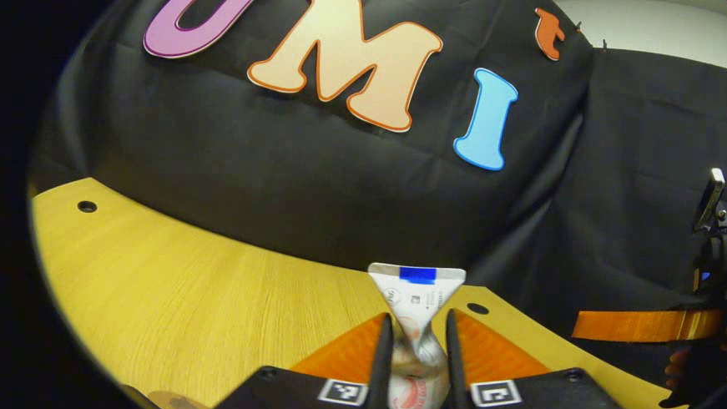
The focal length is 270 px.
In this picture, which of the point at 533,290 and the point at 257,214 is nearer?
the point at 257,214

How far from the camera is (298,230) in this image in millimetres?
531

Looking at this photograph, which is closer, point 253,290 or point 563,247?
point 253,290

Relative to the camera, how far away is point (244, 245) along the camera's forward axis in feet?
1.605

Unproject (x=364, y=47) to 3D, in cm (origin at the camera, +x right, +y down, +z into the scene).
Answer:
(-1.9, -36.0, 46.3)

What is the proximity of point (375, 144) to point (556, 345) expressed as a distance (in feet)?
2.002

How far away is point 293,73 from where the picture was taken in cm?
44.3

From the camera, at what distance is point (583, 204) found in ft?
2.033

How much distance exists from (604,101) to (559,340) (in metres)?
0.870

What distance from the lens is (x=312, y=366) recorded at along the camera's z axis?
0.087 metres

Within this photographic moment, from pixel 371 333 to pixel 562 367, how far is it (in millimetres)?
442

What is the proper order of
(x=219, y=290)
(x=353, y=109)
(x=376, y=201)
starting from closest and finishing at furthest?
1. (x=219, y=290)
2. (x=353, y=109)
3. (x=376, y=201)

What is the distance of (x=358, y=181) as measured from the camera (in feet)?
1.761

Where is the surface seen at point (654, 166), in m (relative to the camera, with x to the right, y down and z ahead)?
(0.790, -0.123, 0.396)

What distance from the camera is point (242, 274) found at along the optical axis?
390 mm

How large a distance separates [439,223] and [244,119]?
1.645 ft

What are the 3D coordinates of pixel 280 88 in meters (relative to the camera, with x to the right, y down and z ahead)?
(-0.169, -0.241, 0.445)

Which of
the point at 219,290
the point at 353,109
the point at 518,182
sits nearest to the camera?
the point at 219,290

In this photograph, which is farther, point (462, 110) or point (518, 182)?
point (518, 182)

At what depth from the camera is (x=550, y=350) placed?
0.345 metres

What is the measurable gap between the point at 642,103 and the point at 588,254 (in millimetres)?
597

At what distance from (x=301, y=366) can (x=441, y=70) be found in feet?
2.064

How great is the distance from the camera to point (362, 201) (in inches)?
21.67
